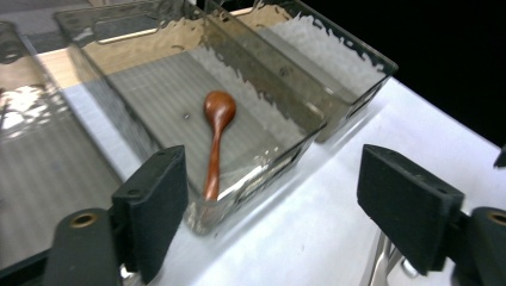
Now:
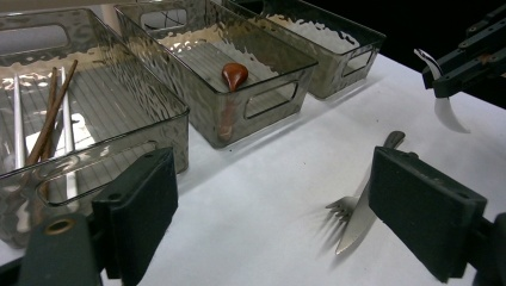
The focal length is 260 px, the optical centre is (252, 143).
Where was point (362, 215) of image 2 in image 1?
out of view
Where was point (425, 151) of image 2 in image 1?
hidden
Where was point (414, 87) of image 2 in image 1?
[416, 118]
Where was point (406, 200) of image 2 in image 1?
on the gripper
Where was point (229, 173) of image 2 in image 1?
[215, 274]
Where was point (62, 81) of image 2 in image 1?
out of view
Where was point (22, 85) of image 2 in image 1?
out of view
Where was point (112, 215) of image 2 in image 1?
on the gripper
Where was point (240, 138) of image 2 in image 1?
[228, 216]
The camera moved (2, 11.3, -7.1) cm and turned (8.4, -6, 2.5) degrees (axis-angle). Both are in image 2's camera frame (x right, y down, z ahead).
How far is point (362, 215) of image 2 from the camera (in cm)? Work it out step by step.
Same point in image 1: out of view, so can't triangulate
Depth: about 24.9 cm
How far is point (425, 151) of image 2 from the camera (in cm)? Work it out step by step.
Same point in image 1: hidden, so can't triangulate
Depth: about 35.1 cm
